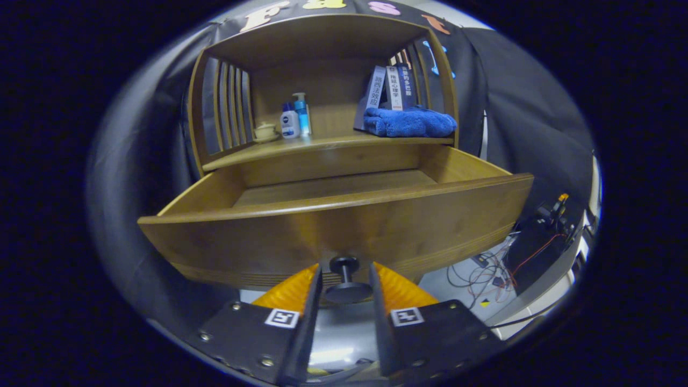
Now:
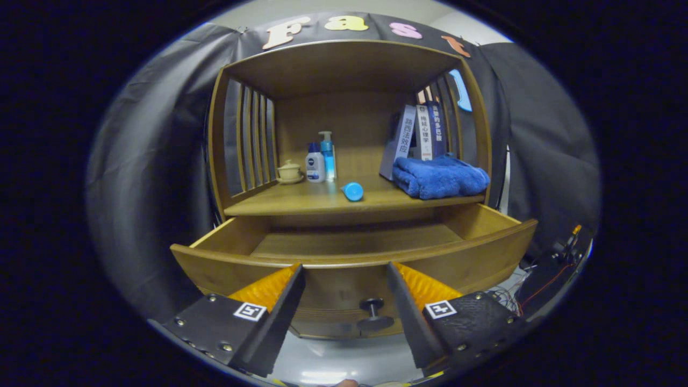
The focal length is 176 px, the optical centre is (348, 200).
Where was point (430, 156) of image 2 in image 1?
[400, 108]
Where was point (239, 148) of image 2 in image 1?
[216, 115]
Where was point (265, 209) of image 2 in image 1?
[241, 158]
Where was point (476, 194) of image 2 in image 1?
[444, 136]
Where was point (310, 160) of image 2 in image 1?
[285, 118]
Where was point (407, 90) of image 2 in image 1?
[379, 56]
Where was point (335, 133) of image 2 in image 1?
[309, 94]
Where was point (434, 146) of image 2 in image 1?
[403, 100]
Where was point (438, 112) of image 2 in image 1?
[407, 71]
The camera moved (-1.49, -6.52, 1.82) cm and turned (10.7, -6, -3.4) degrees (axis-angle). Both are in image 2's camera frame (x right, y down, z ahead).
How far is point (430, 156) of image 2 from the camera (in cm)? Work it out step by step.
Same point in image 1: (400, 108)
Lens distortion: too large to triangulate
Depth ≈ 43.0 cm
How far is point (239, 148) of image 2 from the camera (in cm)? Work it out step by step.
Same point in image 1: (216, 115)
Lens distortion: too large to triangulate
Depth ≈ 33.6 cm
